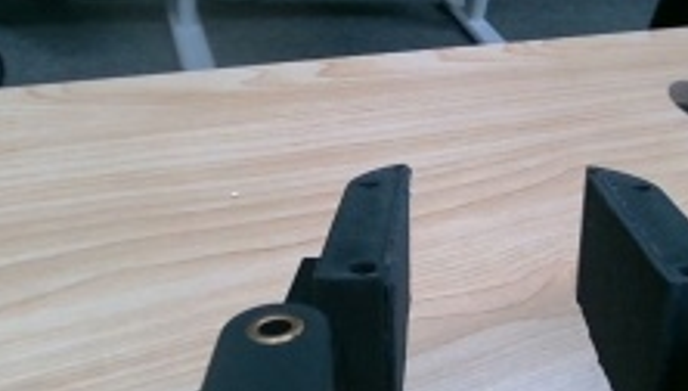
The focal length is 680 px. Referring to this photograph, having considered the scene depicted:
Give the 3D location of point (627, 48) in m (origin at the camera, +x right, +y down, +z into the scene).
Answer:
(0.186, -0.096, 0.419)

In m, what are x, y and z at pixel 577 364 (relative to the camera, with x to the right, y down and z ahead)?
(0.084, 0.060, 0.232)

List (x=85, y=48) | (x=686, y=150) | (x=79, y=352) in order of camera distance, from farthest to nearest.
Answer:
(x=85, y=48) → (x=686, y=150) → (x=79, y=352)

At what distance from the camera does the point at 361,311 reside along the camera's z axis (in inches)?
2.95

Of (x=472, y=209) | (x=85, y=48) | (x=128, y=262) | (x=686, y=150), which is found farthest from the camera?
(x=85, y=48)

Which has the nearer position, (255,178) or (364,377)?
(364,377)

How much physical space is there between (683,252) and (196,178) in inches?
9.16

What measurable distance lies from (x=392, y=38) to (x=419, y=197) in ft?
4.79

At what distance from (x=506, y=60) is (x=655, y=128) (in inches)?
3.69

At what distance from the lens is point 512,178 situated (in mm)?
307

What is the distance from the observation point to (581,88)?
0.37m

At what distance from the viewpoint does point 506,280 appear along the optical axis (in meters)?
0.26

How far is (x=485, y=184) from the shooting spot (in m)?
0.30

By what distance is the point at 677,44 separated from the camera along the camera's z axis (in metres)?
0.43

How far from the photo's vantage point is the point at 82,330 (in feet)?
0.74

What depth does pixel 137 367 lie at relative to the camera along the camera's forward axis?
0.718 ft

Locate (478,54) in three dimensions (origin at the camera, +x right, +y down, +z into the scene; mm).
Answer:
(80, -83, 390)

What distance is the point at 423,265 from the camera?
0.26 m

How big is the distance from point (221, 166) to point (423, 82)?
0.12 m

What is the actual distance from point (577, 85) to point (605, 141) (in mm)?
54

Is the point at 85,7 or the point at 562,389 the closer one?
the point at 562,389

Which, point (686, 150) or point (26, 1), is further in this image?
point (26, 1)

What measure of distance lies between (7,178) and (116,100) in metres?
0.06
